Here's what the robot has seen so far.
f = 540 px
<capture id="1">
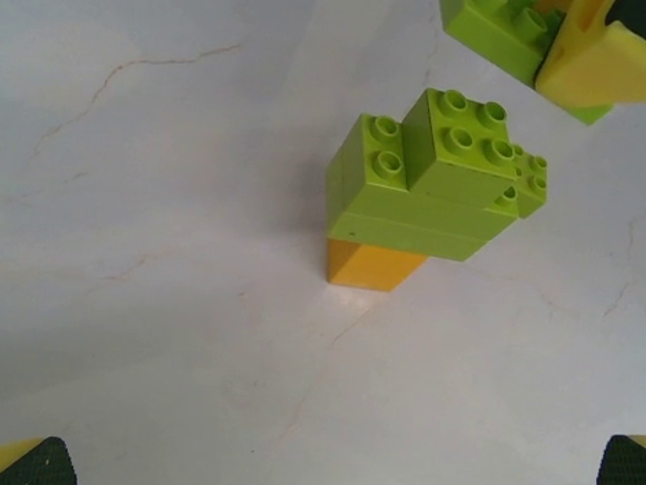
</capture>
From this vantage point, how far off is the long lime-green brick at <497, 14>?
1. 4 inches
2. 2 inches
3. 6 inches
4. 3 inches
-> 3
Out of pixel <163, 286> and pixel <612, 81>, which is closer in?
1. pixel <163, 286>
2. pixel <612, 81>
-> 2
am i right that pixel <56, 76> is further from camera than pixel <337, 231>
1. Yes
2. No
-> 1
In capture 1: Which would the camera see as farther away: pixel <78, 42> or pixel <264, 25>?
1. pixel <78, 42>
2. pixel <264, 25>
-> 2
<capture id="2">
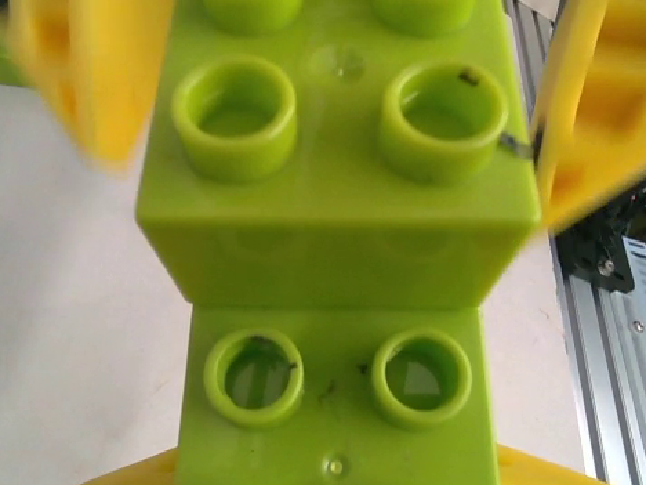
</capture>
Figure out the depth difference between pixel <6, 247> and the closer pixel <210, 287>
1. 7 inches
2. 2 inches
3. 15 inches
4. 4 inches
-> 1
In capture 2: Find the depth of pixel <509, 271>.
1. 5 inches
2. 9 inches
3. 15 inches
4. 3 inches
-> 3
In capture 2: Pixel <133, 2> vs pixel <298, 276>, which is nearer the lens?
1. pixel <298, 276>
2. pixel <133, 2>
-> 1
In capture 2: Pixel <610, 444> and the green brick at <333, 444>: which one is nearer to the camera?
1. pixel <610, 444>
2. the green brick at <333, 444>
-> 2
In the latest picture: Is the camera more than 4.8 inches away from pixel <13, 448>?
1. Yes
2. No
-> 1
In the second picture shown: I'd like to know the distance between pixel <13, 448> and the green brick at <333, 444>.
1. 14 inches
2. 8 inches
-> 2
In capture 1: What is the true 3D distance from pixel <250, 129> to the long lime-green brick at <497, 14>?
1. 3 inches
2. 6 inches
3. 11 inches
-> 2
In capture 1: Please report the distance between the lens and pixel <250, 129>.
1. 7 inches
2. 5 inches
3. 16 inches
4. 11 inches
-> 4
